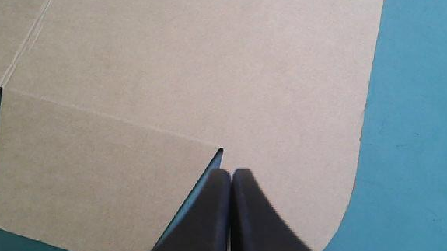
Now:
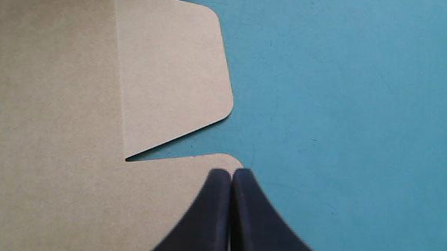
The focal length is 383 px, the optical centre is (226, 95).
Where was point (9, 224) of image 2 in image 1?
[90, 197]
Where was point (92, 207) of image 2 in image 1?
[169, 187]
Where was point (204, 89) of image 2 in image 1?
[290, 68]
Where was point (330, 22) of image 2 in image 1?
out of view
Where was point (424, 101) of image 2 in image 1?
out of view
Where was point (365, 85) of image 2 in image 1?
out of view
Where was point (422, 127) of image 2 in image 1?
out of view
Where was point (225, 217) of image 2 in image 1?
on the gripper
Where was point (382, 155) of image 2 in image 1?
out of view
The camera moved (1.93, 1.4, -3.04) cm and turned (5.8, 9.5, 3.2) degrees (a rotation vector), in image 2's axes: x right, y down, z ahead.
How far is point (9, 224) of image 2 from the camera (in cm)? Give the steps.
Match in image 1: (90, 197)
Lens distortion: small
Corrected for the turn = (90, 197) rotated by (-5.8, -9.5, -3.2) degrees = (15, 260)
Shift in y = 260 − 224 = 36 px
Pixels from centre = 260 − 95 = 165 px
Depth = (focal length × move down − pixels from centre × move ahead) / shift = (383 × 1.4 − 165 × (-3.04)) / 36 = (536.2 − (-501.6)) / 36 = 1037.8 / 36 = 28.8 cm
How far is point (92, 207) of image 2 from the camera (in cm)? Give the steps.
Match in image 1: (169, 187)
Lens distortion: small
Corrected for the turn = (169, 187) rotated by (-5.8, -9.5, -3.2) degrees = (106, 239)
Shift in y = 239 − 207 = 32 px
Pixels from centre = 239 − 95 = 144 px
Depth = (focal length × move down − pixels from centre × move ahead) / shift = (383 × 1.4 − 144 × (-3.04)) / 32 = (536.2 − (-437.76)) / 32 = 973.96 / 32 = 30.4 cm
